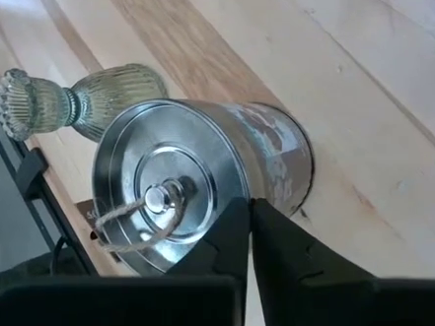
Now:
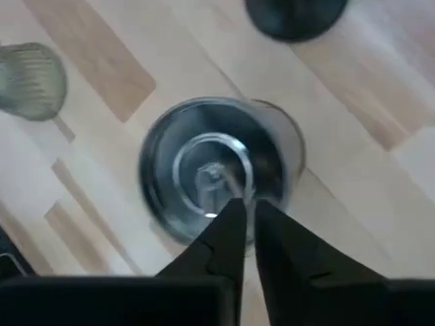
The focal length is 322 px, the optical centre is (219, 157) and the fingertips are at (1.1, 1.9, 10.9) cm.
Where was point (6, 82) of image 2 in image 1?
[104, 110]
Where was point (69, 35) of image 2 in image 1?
[176, 52]
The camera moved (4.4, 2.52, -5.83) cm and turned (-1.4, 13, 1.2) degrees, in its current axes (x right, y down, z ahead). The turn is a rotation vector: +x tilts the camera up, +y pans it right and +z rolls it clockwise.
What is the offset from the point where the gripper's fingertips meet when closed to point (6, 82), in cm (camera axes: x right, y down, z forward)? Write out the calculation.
In image 1: (104, 110)
Lens distortion: small, but there's too little parallax to triangulate reliably
Estimated depth: about 24.6 cm
Right of the camera: about -16.5 cm
Down from the camera: about -5.9 cm
From the fingertips = (right, down, depth) - fingertips = (-16.5, -5.9, 24.6) - (1.1, 1.9, 10.9) = (-17.6, -7.8, 13.7) cm
Would closing now pinch that exact spot? no
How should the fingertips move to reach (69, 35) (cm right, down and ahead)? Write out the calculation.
In image 1: (176, 52)
Lens distortion: small
Without the rotation = (176, 52) rotated by (1.4, -13, -1.2) degrees = (95, 38)
Parallax in x = 95 - 69 = 26 px
Pixels from centre = 95 - 219 = -124 px
Depth = (focal length * move right - pixels from centre * move ahead) / parallax = (322 * 4.4 - (-124) * (-5.83)) / 26 = (1416.8 - 722.92) / 26 = 693.88 / 26 = 26.7 cm
Right of the camera: about -12.6 cm
Down from the camera: about -10.3 cm
From the fingertips = (right, down, depth) - fingertips = (-12.6, -10.3, 26.7) - (1.1, 1.9, 10.9) = (-13.7, -12.2, 15.8) cm
Would closing now pinch that exact spot? no
